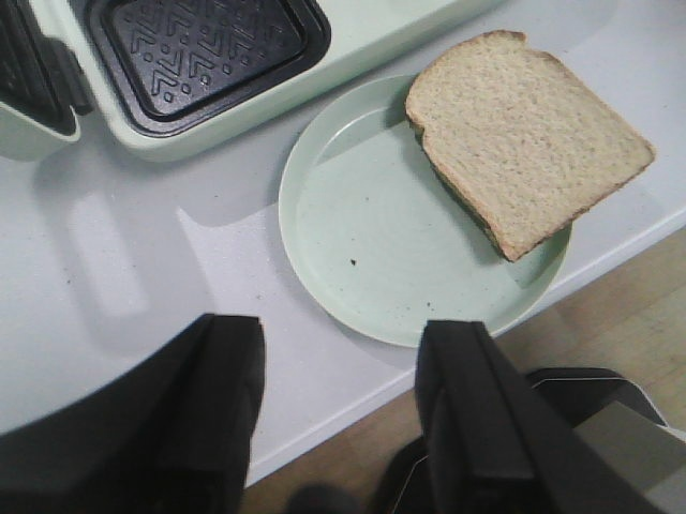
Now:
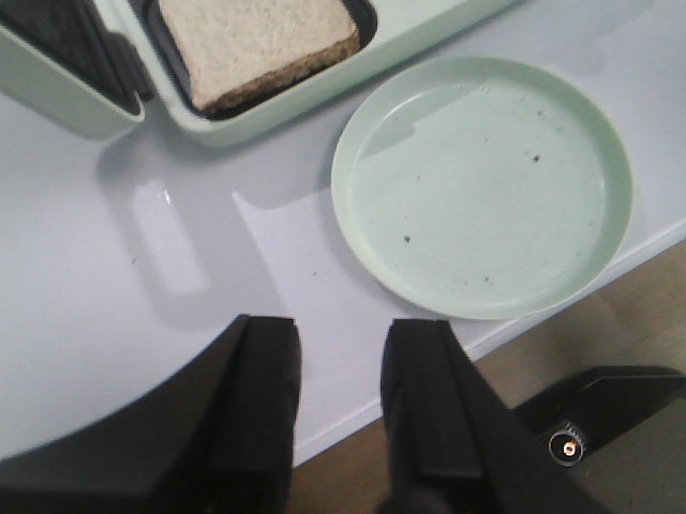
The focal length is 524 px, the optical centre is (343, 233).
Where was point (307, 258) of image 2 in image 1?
[253, 279]
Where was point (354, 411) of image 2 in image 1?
[296, 436]
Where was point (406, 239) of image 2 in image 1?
[352, 262]
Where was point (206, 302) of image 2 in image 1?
[146, 323]
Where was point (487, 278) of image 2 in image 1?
[429, 304]
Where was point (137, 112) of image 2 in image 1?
[72, 131]
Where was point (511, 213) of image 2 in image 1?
[457, 238]
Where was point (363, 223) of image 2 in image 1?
[311, 244]
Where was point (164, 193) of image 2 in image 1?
[104, 209]
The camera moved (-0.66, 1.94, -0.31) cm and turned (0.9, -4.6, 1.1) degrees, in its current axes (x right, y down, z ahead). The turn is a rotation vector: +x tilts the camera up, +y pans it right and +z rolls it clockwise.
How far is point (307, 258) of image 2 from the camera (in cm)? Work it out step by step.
In image 1: (253, 279)
Lens distortion: small
Without the rotation = (253, 279) rotated by (-0.9, 4.6, -1.1) degrees = (297, 288)
Shift in y = 288 - 258 = 30 px
Pixels from centre = 288 - 233 = 55 px
Depth = (focal length * move down - pixels from centre * move ahead) / shift = (524 * 1.94 - 55 * (-0.31)) / 30 = (1016.56 - (-17.05)) / 30 = 1033.61 / 30 = 34.5 cm
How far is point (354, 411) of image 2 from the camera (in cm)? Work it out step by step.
In image 1: (296, 436)
Lens distortion: small
Without the rotation = (296, 436) rotated by (-0.9, 4.6, -1.1) degrees = (342, 445)
Shift in y = 445 - 411 = 34 px
Pixels from centre = 445 - 233 = 212 px
Depth = (focal length * move down - pixels from centre * move ahead) / shift = (524 * 1.94 - 212 * (-0.31)) / 34 = (1016.56 - (-65.72)) / 34 = 1082.28 / 34 = 31.8 cm
